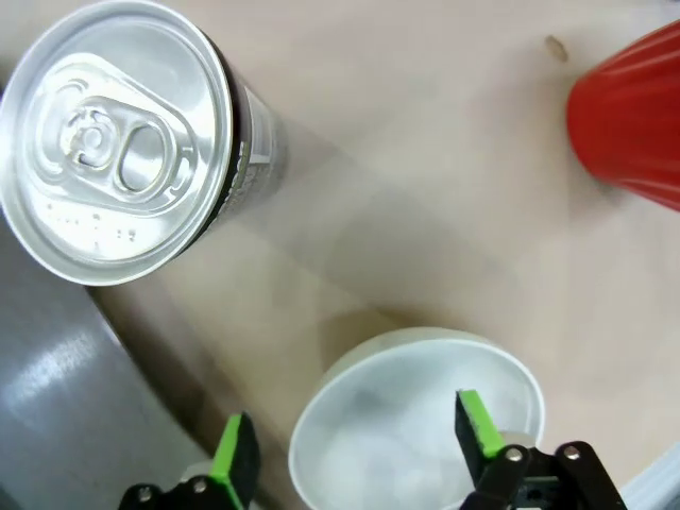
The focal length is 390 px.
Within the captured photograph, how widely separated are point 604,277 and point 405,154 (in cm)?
15.8

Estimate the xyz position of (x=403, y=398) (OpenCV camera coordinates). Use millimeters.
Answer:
(37, 69, 187)

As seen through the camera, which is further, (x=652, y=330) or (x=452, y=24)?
(x=652, y=330)

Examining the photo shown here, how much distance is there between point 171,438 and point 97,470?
2.60 inches

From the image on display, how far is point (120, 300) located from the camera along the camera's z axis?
164 mm

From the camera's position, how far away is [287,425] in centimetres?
19.7

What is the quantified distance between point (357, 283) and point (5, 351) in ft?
0.666

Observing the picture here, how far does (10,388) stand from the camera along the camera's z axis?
6.48 inches

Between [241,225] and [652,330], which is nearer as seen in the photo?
[241,225]

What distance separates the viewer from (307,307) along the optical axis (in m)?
0.179

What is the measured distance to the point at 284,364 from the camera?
186mm

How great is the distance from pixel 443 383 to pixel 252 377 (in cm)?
9.6

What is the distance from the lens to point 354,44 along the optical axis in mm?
151

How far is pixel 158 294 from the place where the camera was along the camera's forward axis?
167mm

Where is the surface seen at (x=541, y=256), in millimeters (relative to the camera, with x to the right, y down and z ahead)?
(116, -4, 192)

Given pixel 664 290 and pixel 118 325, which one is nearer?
pixel 118 325

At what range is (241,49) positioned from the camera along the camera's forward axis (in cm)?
14.5

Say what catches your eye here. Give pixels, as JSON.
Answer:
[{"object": "dark can", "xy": [118, 137]}]
